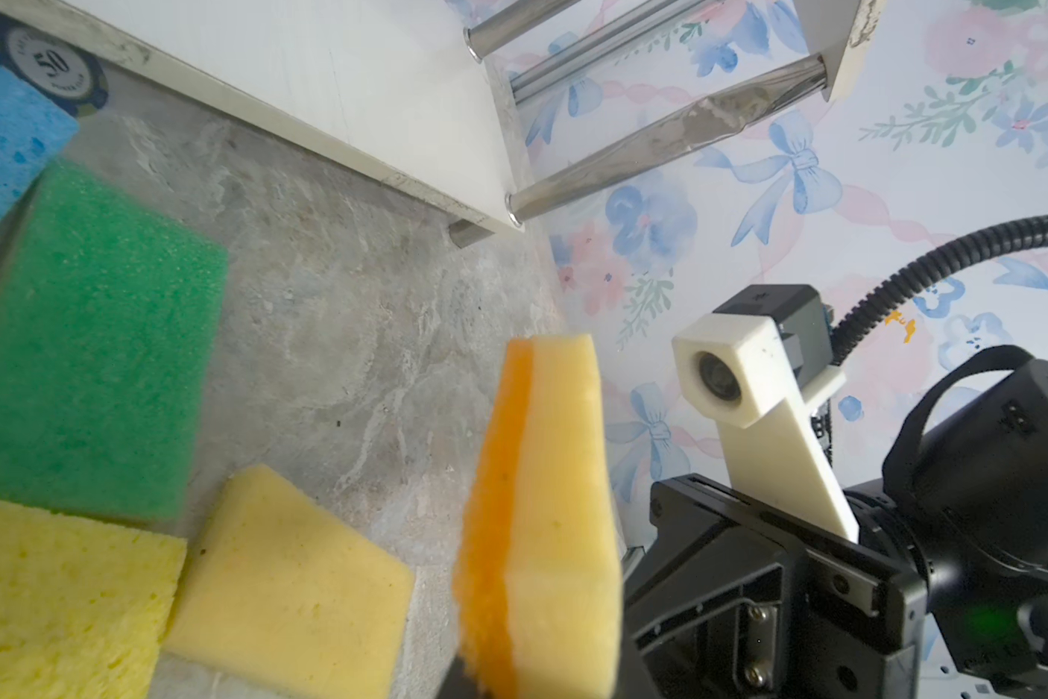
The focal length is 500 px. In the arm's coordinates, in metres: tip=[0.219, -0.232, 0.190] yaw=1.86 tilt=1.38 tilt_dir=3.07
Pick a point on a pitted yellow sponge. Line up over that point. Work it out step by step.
Pitted yellow sponge: pixel (291, 603)
Where the gripper would land: (66, 697)
Offset right in the image ≈ 0.068 m
Offset up in the image ≈ 0.039 m
Image right, in the arm's axes = (cos(yaw), sin(yaw)) = (cos(1.86), sin(1.86)) = (-0.285, 0.958)
Image up, in the arm's axes = (-sin(yaw), cos(yaw)) = (-0.958, -0.285)
Move = offset right × image right + offset up × image up = 0.068 × (-0.285, 0.958) + 0.039 × (-0.958, -0.285) = (-0.057, 0.054) m
Goal = tip + move = (0.219, -0.232) + (-0.057, 0.054) = (0.162, -0.178) m
Length of the move = √((-0.057)² + 0.054²) = 0.079 m
Lined up already (within 0.02 m)? 0.079 ≥ 0.02, so no
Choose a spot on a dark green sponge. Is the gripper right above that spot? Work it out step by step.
Dark green sponge: pixel (62, 423)
Where the gripper would land: (66, 697)
Offset right in the image ≈ -0.039 m
Offset up in the image ≈ 0.068 m
Image right, in the arm's axes = (cos(yaw), sin(yaw)) = (cos(1.86), sin(1.86)) = (-0.285, 0.958)
Image up, in the arm's axes = (-sin(yaw), cos(yaw)) = (-0.958, -0.285)
Move = offset right × image right + offset up × image up = -0.039 × (-0.285, 0.958) + 0.068 × (-0.958, -0.285) = (-0.054, -0.057) m
Goal = tip + move = (0.219, -0.232) + (-0.054, -0.057) = (0.165, -0.289) m
Length of the move = √((-0.054)² + (-0.057)²) = 0.079 m
Lined up (within 0.02 m)? 0.079 ≥ 0.02, so no
